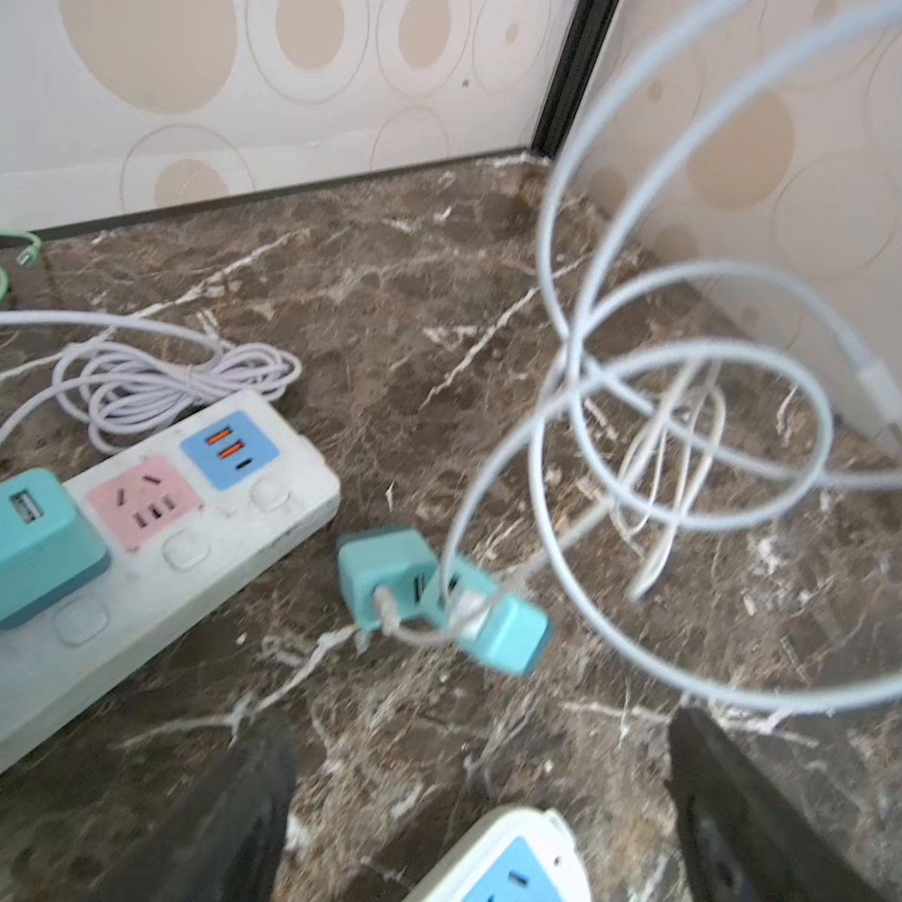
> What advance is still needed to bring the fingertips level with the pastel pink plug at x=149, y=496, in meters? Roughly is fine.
0.13 meters
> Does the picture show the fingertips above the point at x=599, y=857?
yes
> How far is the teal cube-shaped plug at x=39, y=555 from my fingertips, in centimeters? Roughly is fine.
17 centimeters
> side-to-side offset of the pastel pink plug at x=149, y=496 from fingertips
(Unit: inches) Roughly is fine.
left: 6 inches
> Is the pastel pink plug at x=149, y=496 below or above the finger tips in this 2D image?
above
